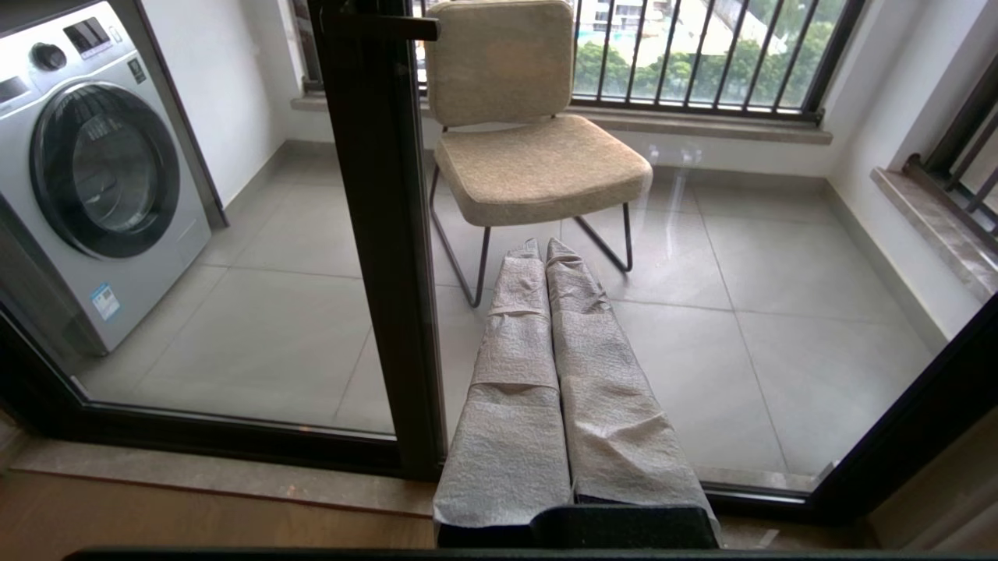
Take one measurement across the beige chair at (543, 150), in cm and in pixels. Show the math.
Physical size ≈ 65.5 cm
Endpoints: (435, 153), (632, 148)
Size in pixels = √((632 − 435)² + (153 − 148)²) = 197 px
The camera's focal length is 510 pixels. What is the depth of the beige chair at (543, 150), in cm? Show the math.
Distance = focal length × physical size / size in pixels = 510 × 65.5 / 197 = 169.6 cm
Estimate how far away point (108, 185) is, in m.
1.289
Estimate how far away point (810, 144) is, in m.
2.124
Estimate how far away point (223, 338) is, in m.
1.611
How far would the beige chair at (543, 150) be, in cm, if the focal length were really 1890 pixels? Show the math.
Distance = focal length × physical size / size in pixels = 1890 × 65.5 / 197 = 628.4 cm
